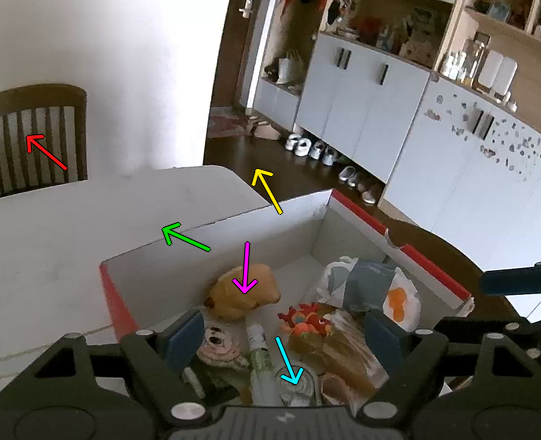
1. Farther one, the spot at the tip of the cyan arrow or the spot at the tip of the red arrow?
The spot at the tip of the red arrow.
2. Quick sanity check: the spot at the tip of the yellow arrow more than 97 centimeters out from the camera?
Yes.
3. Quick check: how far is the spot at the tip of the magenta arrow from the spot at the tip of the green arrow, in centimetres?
19.3 centimeters.
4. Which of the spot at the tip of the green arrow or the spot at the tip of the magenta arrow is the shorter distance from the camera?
The spot at the tip of the magenta arrow.
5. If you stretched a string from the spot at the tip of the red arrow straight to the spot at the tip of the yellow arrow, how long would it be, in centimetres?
157.4 centimeters.
